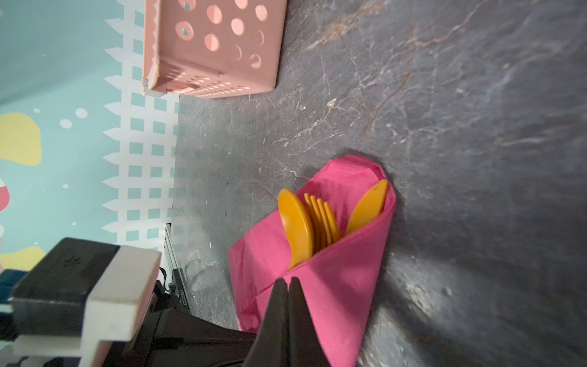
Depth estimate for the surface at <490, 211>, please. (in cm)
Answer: About 6.7 centimeters.
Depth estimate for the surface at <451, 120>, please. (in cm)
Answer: About 7.6 centimeters.
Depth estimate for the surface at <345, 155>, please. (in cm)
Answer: About 11.2 centimeters.
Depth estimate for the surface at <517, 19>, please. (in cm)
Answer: About 6.3 centimeters.
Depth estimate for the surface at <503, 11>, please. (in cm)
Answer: About 6.6 centimeters.
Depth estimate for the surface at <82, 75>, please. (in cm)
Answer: About 47.5 centimeters.
